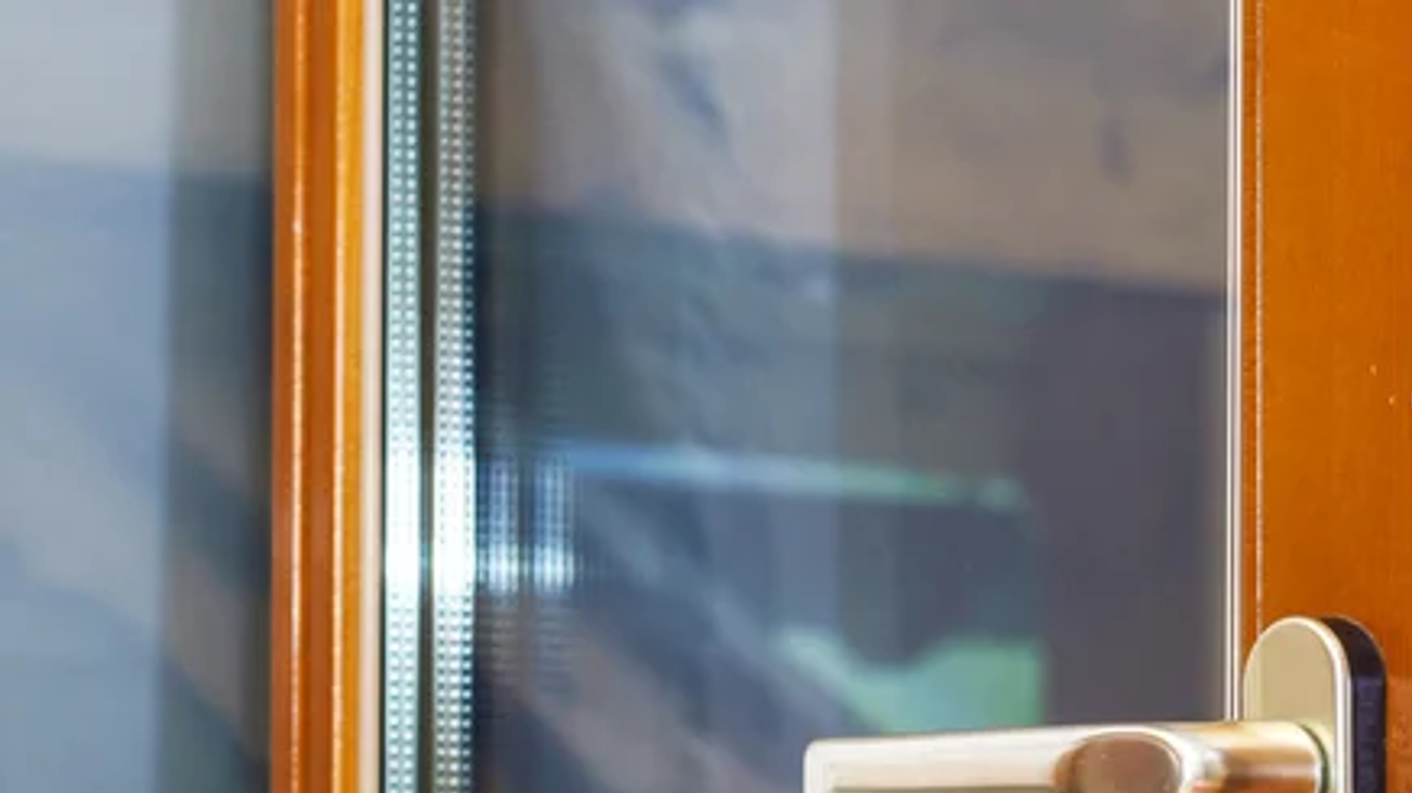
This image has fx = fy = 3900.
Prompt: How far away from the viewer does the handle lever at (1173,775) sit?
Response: 32.3 inches.

